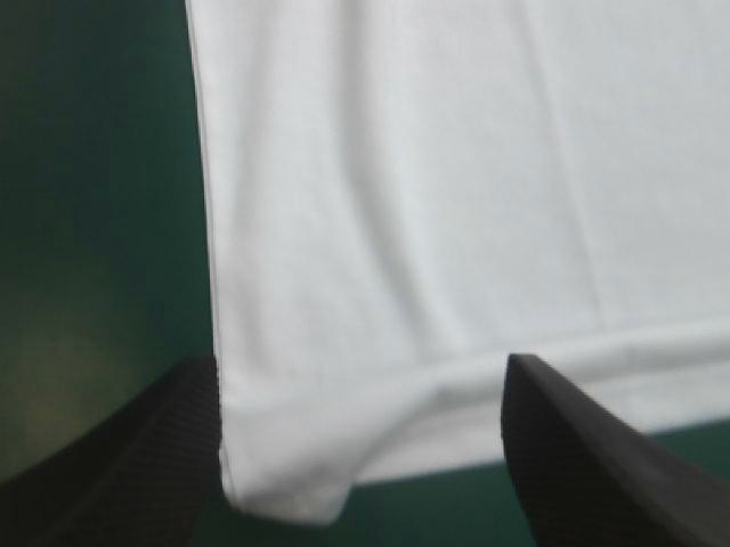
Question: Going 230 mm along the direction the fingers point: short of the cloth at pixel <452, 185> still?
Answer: no

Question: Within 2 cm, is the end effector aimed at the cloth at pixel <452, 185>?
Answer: no

